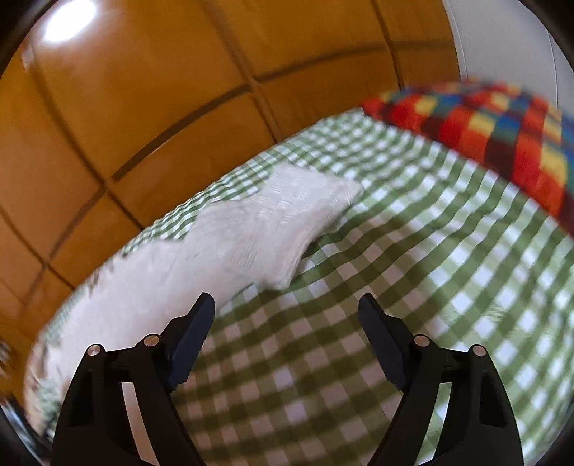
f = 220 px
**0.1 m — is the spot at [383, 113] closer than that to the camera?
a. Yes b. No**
b

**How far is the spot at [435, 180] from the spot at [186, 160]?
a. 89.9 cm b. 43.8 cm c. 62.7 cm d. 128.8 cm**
b

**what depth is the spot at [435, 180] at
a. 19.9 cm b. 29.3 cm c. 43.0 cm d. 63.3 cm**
a

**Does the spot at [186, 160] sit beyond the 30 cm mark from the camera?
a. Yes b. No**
a

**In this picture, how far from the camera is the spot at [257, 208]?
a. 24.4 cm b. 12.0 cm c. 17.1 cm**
a

